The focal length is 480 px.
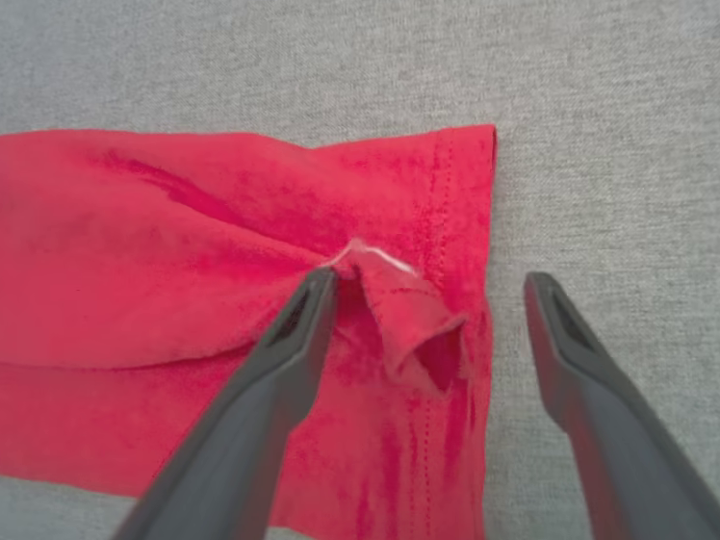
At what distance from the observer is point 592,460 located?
0.226ft

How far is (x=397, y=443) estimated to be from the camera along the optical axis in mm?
140

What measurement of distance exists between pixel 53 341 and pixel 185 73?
0.113 meters

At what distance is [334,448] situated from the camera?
0.147 metres

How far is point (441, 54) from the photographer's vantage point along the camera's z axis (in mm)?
153

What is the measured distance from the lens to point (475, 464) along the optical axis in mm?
131

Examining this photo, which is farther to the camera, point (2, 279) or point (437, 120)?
point (2, 279)

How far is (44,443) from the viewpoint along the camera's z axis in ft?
0.613

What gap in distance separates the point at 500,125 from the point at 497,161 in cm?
1.2

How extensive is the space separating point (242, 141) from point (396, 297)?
7.8cm

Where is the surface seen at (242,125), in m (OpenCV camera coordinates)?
(-0.044, -0.054, 0.179)

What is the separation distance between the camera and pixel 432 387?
0.437ft

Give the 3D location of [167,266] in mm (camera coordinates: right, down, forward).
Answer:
(-65, -2, 169)

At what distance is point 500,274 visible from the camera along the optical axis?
0.450 ft

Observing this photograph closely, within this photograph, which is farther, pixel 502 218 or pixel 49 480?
pixel 49 480

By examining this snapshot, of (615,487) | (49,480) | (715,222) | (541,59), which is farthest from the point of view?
(49,480)

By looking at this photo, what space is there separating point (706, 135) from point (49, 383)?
23.7 cm
